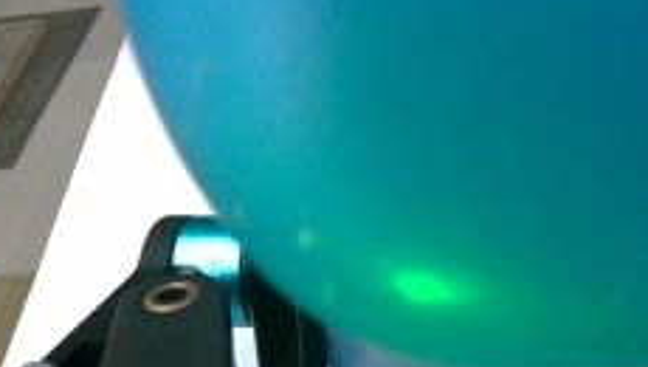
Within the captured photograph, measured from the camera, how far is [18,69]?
171.3 centimetres

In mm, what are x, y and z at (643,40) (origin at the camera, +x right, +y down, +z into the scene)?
(23, -10, 40)

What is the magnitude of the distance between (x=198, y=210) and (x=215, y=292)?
0.16 meters

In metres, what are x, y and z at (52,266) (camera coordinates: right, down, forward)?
(-0.092, 0.028, 0.232)

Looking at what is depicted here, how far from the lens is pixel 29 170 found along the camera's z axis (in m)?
1.43

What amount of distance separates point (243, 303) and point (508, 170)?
54mm

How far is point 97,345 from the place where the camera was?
0.08m

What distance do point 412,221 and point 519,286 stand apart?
0.035 ft

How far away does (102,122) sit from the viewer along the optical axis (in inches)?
11.16

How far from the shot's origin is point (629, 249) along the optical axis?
4.7 cm

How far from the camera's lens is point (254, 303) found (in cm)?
9.0

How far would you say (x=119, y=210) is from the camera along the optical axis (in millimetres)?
244

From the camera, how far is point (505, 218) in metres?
0.05

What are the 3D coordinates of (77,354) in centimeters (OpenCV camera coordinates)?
(-3.0, 2.1, 8.2)

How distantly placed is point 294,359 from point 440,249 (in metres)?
0.05

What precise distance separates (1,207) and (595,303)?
1.47 meters

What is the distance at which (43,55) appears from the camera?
176.8 cm
